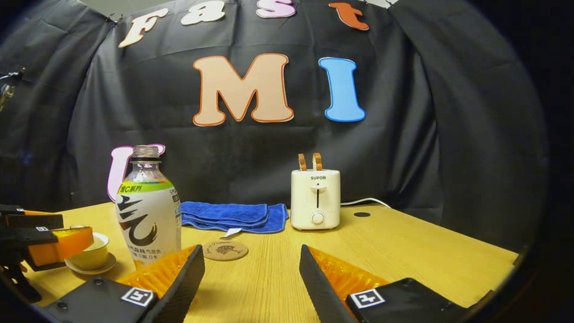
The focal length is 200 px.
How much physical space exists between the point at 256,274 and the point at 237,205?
0.358m

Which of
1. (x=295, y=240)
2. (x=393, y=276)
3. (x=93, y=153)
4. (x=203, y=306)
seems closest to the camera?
(x=203, y=306)

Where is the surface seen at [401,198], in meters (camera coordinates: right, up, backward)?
(0.467, -0.160, -0.674)

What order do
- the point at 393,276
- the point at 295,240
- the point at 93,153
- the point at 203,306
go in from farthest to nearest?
1. the point at 93,153
2. the point at 295,240
3. the point at 393,276
4. the point at 203,306

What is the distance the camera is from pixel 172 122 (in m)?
0.605

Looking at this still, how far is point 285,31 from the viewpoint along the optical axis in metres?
0.609

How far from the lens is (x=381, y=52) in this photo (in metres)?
0.638

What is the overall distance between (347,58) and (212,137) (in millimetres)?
604

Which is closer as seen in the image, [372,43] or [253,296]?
[253,296]

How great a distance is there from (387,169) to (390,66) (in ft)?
1.569

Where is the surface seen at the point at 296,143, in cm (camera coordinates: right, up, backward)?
(3.0, 6.4, -60.8)

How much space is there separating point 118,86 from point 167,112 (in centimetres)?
33.5

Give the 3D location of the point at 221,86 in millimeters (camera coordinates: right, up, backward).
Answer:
(-210, 290, -584)

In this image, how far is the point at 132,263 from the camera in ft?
0.676

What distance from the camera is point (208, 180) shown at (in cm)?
61.3

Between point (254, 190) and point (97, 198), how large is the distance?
736 millimetres

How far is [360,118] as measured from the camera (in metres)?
0.619

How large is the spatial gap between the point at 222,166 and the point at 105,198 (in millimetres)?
601

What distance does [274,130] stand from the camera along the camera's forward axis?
0.600 metres

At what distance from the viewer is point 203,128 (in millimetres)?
599

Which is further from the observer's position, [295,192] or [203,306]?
[295,192]

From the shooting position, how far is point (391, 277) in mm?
217

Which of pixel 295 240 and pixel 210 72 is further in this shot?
pixel 210 72
